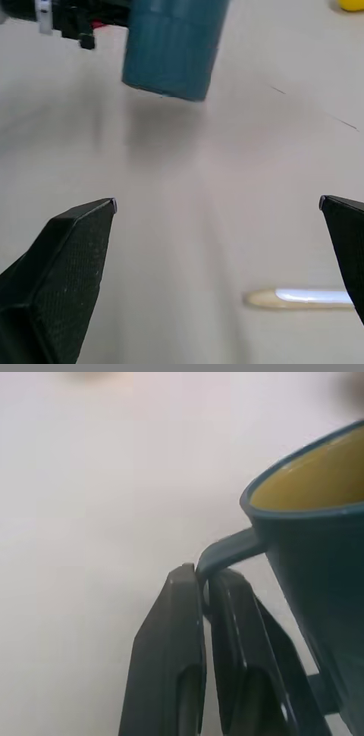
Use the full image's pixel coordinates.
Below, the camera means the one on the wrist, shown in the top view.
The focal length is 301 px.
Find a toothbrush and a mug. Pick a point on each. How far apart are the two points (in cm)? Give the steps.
Toothbrush: at (302, 298), depth: about 19.1 cm
Mug: at (173, 46), depth: about 20.6 cm
Offset in the image plane: about 18.9 cm
Depth offset = 20.6 - 19.1 = 1.5 cm
Total distance = sqrt(offset in the image plane^2 + depth offset^2) = sqrt(18.9^2 + 1.5^2) = 19.0 cm
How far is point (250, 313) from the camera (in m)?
0.19
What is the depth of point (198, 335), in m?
0.19
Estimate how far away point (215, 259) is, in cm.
21.9
